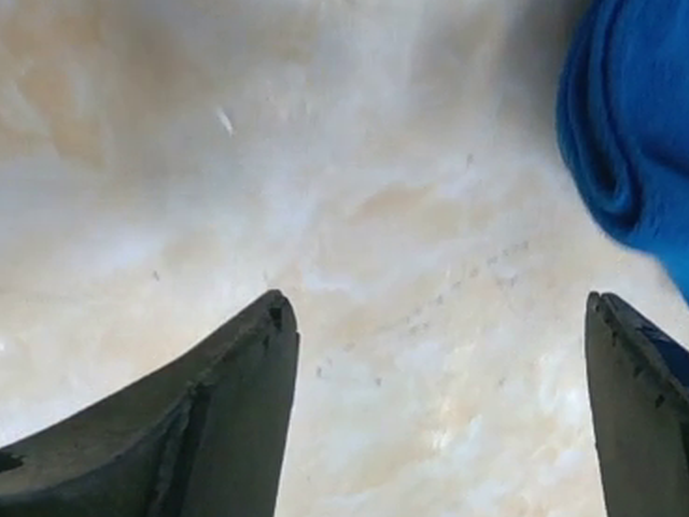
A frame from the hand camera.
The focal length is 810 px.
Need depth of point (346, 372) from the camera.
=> Looks like 22.4 cm.
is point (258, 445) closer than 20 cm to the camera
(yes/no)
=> yes
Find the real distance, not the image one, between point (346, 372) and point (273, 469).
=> ~8.8 cm
